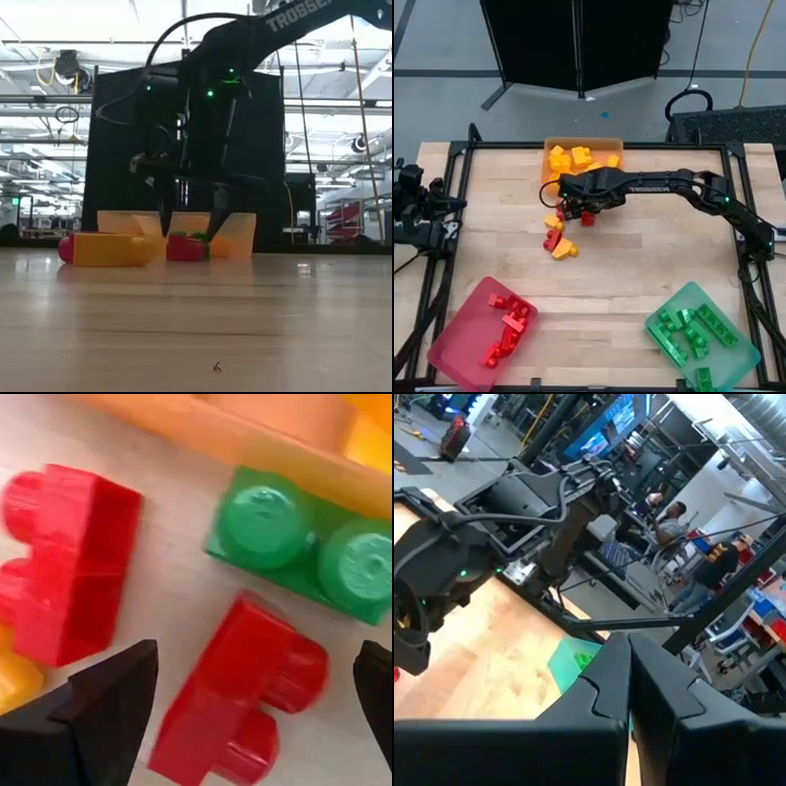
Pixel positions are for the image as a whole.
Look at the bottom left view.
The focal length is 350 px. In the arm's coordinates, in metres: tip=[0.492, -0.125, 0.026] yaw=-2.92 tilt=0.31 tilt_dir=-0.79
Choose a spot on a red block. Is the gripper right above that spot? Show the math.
Red block: at (241, 688)
Going straight down, the gripper lands at: (259, 647)
Error right in the image: about -0.006 m
Error up in the image: about -0.014 m
Image right, in the arm's axes = (cos(yaw), sin(yaw)) = (cos(-2.92), sin(-2.92)) = (-0.976, -0.220)
Image up, in the arm's axes = (-sin(yaw), cos(yaw)) = (0.220, -0.976)
Move = error right * image right + error up * image up = -0.006 * (-0.976, -0.220) + (-0.014) * (0.220, -0.976) = (0.003, 0.015) m
New position = tip + move = (0.492, -0.125) + (0.003, 0.015) = (0.495, -0.110) m
Distance to move = sqrt(0.003^2 + 0.015^2) = 0.015 m
Lined up (within 0.02 m)? 0.015 < 0.02, so yes
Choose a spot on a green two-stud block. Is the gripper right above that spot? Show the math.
Green two-stud block: at (317, 541)
Going straight down, the gripper lands at: (259, 647)
Error right in the image: about 0.018 m
Error up in the image: about 0.035 m
Image right, in the arm's axes = (cos(yaw), sin(yaw)) = (cos(-2.92), sin(-2.92)) = (-0.976, -0.220)
Image up, in the arm's axes = (-sin(yaw), cos(yaw)) = (0.220, -0.976)
Move = error right * image right + error up * image up = 0.018 * (-0.976, -0.220) + 0.035 * (0.220, -0.976) = (-0.010, -0.038) m
New position = tip + move = (0.492, -0.125) + (-0.010, -0.038) = (0.482, -0.163) m
Distance to move = sqrt((-0.010)^2 + (-0.038)^2) = 0.039 m
Lined up (within 0.02 m)? 0.039 >= 0.02, so no
